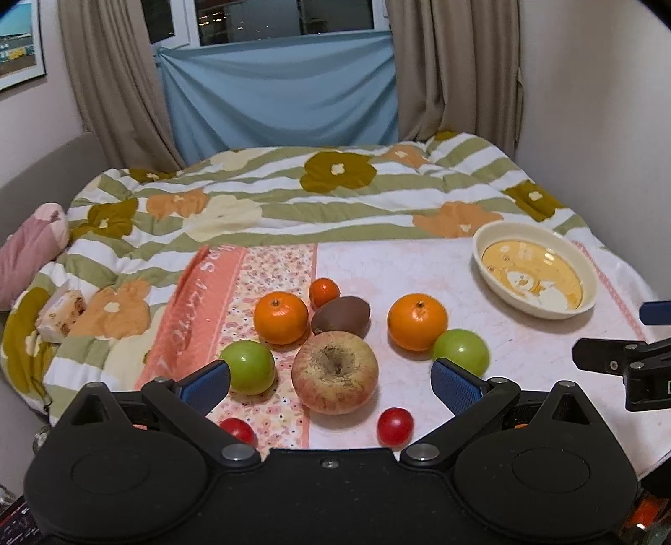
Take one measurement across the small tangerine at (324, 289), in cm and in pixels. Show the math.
Physical size ≈ 3.4 cm
Edge pixels: (309, 298), (335, 283)
Size in pixels = √((335 − 309)² + (298 − 283)²) = 30 px
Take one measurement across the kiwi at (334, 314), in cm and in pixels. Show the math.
Physical size ≈ 5.9 cm
Edge pixels: (313, 313), (370, 318)
Size in pixels = √((370 − 313)² + (318 − 313)²) = 57 px
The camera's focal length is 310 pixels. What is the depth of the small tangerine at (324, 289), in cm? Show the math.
Depth = focal length × physical size / size in pixels = 310 × 3.4 / 30 = 35.1 cm
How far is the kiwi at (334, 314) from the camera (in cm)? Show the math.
Depth = focal length × physical size / size in pixels = 310 × 5.9 / 57 = 32.1 cm
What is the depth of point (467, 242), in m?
0.45
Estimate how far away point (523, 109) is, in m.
1.11
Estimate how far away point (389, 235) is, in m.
0.77
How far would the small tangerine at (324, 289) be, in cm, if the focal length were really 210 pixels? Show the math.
Depth = focal length × physical size / size in pixels = 210 × 3.4 / 30 = 23.8 cm
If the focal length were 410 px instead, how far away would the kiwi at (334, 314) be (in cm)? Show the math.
Depth = focal length × physical size / size in pixels = 410 × 5.9 / 57 = 42.4 cm
